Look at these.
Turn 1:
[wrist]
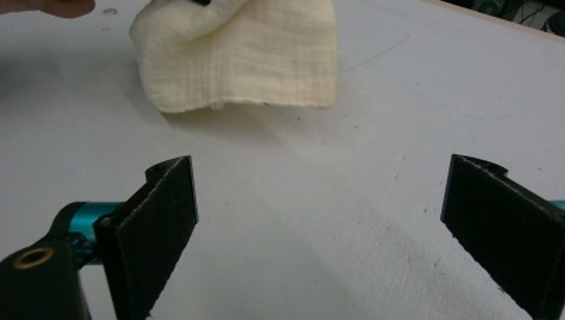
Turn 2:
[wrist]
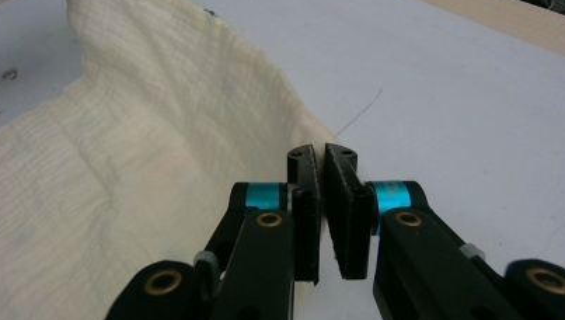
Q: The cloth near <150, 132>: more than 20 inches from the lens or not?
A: no
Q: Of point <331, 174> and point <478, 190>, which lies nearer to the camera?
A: point <331, 174>
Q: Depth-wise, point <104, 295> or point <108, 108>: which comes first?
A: point <104, 295>
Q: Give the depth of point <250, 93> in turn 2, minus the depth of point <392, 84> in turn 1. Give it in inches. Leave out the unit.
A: -2.8
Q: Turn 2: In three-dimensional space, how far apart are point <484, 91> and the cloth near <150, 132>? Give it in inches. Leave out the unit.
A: 9.8
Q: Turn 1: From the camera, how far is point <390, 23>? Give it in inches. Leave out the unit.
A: 14.0
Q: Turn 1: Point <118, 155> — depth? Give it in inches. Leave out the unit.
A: 8.3
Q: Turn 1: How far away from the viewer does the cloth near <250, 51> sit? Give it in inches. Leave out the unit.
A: 8.1
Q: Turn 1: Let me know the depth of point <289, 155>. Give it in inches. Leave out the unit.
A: 8.2
